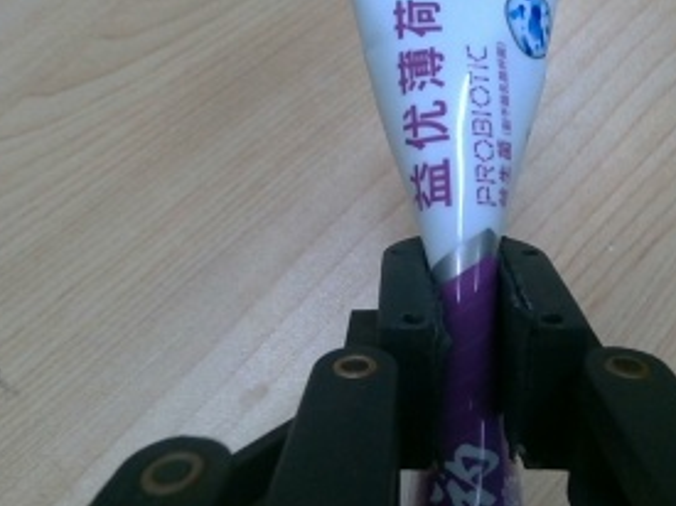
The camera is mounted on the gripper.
The tube located at [470, 143] — depth, in metres? Roughly is fine. Number only. -> 0.08
is the camera less than 0.2 meters away from pixel [502, 345] -> yes
Guess how far pixel [207, 62] is from the lens. Give it in metres. Roughly is fine. Number only. -> 0.19
Is it pixel [357, 396] or pixel [478, 239] that's closer to the camera? -> pixel [357, 396]
Check if pixel [372, 394] is closer to camera than pixel [168, 264]. -> yes
Distance of pixel [392, 308] from the lens, in metres? Roughly is fine. Number only. -> 0.08
Distance of pixel [502, 345] relative to the tube located at [470, 143], in metres? Roughly is fine. Number only. -> 0.03
